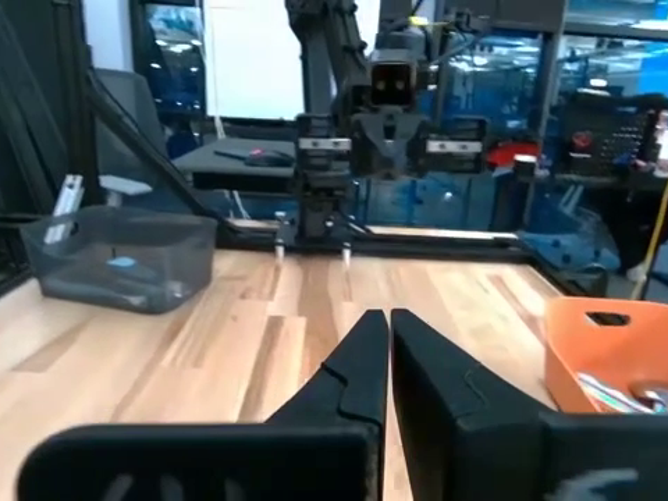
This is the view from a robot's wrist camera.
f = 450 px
Between the orange tray located at (x=651, y=355) and the spot at pixel (x=554, y=59), what's closest to the camera?
Answer:
the orange tray located at (x=651, y=355)
Between the spot at pixel (x=606, y=130) and the spot at pixel (x=596, y=57), what's closest to the camera?
Answer:
the spot at pixel (x=606, y=130)
Between the spot at pixel (x=511, y=305) and the spot at pixel (x=184, y=99), what's closest to the camera?
Answer:
the spot at pixel (x=511, y=305)
Between the spot at pixel (x=188, y=280) and the spot at pixel (x=604, y=362), what's closest to the camera?
Answer:
the spot at pixel (x=604, y=362)
How much is the distance from the orange tray located at (x=651, y=355) to the spot at pixel (x=604, y=362)? Roughly is fine. Write numbers in words.
Answer:
four centimetres
dist the spot at pixel (x=511, y=305) to the spot at pixel (x=188, y=280)? Roughly is fine. Write numbers in words.
Answer:
forty-two centimetres
Can you estimate how far the spot at pixel (x=554, y=59) is from the spot at pixel (x=596, y=57)? Roughly is fine. Write numbers in words.
Answer:
forty-six centimetres
